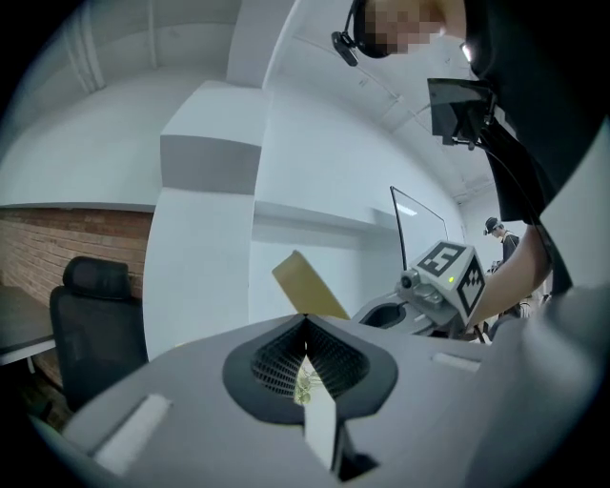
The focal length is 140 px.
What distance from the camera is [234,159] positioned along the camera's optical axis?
0.474 m

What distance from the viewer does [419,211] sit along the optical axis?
995mm

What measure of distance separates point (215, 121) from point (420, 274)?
0.776 meters

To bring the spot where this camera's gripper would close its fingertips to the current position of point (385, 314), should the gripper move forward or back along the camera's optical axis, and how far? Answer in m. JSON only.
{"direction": "forward", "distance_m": 0.058}

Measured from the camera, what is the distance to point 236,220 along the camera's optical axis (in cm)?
53.7

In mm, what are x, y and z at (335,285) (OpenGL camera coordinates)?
(190, -267, -874)

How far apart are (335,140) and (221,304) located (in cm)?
128.7

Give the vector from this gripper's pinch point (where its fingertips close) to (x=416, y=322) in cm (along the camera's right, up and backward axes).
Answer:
(11.0, -3.1, -0.9)

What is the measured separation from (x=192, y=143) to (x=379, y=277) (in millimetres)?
1374

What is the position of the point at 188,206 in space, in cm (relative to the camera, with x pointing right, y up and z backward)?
(-45.9, 14.6, -46.6)

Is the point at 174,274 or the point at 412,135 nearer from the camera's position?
the point at 174,274

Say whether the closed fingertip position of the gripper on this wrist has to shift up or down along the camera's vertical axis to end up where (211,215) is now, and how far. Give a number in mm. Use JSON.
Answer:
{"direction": "up", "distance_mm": 160}

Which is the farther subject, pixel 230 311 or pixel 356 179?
pixel 356 179

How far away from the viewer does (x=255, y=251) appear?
2.376ft

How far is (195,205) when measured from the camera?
0.479 metres

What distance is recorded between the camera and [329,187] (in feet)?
2.693

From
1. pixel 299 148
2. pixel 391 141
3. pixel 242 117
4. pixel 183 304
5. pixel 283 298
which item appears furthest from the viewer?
pixel 391 141

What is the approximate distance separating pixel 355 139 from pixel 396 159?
2.323 feet

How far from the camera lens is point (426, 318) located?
11.6cm

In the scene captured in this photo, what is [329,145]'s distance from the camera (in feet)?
3.061

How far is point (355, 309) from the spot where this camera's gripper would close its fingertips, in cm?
95.2

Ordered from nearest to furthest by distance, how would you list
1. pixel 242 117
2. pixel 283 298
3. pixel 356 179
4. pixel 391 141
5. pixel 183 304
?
pixel 183 304 < pixel 242 117 < pixel 283 298 < pixel 356 179 < pixel 391 141

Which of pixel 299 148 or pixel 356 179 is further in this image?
pixel 356 179

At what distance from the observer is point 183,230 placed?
0.445 metres

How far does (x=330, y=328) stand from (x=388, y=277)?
124.7 cm

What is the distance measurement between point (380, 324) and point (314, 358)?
135 millimetres

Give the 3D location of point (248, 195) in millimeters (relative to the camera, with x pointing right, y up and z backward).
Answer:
(-242, 203, -575)
